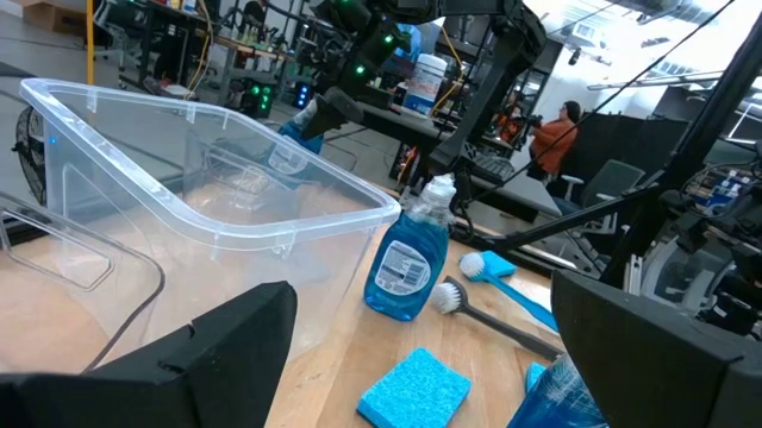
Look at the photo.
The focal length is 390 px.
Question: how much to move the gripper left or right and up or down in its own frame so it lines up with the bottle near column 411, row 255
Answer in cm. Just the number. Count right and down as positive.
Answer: (1.8, 12.0)

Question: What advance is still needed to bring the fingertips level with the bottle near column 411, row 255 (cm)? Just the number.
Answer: 27.3

